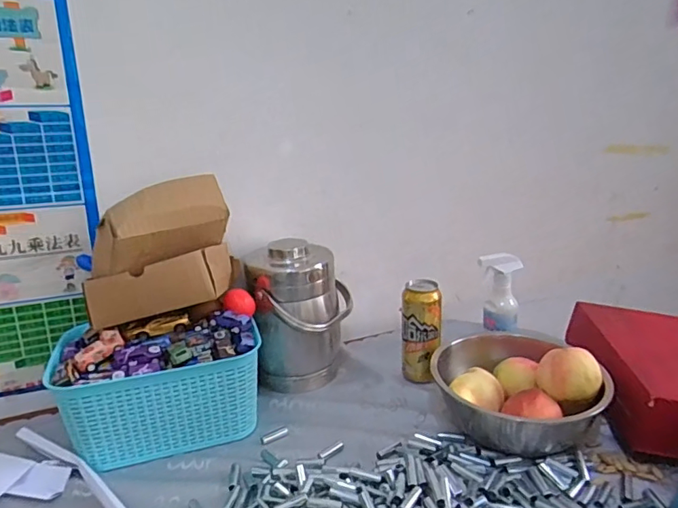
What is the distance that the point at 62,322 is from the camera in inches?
32.08

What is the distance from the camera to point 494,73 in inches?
40.98

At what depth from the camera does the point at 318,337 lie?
0.856 m

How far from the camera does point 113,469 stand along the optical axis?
67.7 centimetres

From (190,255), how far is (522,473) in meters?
0.519

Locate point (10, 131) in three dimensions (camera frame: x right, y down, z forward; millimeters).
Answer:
(-468, -175, 719)

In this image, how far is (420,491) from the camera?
57.2cm

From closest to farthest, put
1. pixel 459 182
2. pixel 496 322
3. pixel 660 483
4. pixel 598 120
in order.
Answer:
pixel 660 483 < pixel 496 322 < pixel 459 182 < pixel 598 120

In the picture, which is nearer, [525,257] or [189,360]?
[189,360]

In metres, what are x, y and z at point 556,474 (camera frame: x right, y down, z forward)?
(0.271, 0.275, 0.631)

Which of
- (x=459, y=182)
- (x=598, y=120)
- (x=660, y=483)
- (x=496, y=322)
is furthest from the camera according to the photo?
(x=598, y=120)

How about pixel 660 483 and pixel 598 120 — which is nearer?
pixel 660 483

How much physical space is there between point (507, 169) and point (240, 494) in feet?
2.851

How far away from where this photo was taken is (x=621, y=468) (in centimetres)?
64.7

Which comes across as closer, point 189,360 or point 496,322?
point 189,360

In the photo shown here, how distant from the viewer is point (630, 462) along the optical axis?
2.170 feet

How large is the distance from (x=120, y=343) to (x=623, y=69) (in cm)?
129.3

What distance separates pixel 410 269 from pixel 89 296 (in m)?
0.619

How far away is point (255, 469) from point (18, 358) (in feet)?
1.447

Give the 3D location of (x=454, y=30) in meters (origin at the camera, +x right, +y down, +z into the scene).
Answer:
(0.223, -0.431, 0.976)

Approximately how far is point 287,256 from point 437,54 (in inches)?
20.31

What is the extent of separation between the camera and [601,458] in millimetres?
662

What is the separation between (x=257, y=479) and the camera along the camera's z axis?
64.2 cm
